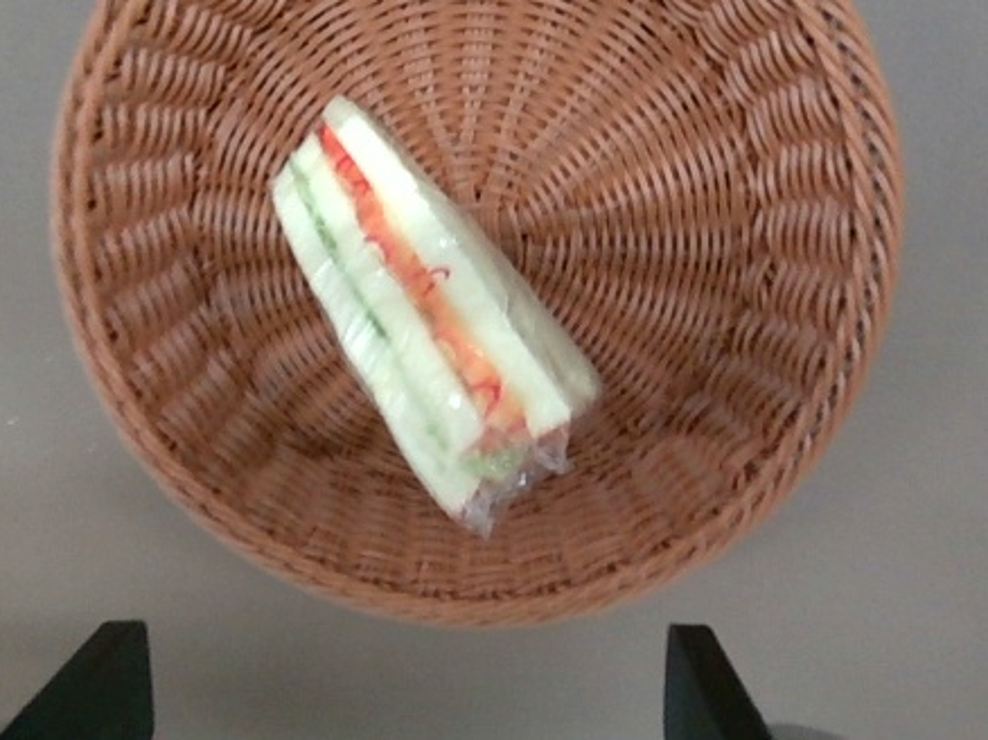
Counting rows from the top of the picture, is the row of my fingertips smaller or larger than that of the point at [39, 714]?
Smaller
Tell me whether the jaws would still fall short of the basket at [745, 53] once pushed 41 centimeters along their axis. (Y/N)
N
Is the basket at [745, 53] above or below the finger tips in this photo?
Above
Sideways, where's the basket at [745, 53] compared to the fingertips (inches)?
Right by 4 inches
